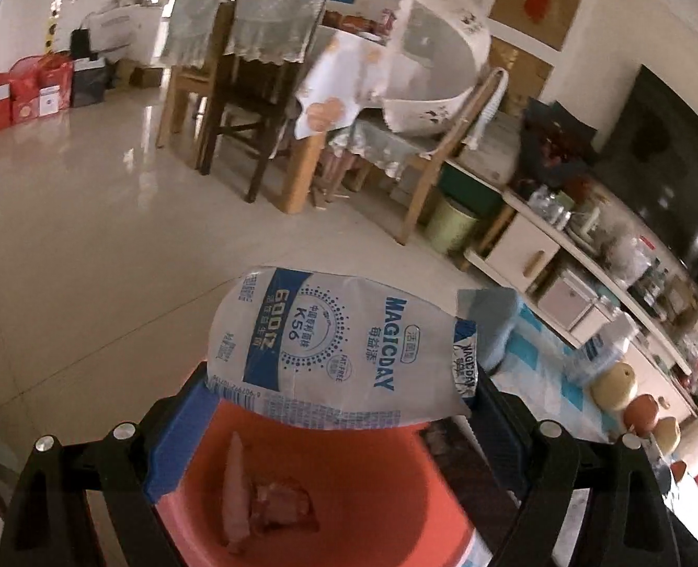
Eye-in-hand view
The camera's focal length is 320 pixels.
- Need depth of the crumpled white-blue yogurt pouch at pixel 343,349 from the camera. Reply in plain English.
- The camera is separated from the crumpled white-blue yogurt pouch at pixel 343,349 by 9.9 centimetres.
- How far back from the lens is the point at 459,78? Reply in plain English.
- By my estimate, the point at 459,78 is 99.0 centimetres from the camera.
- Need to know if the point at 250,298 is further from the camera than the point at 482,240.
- No.
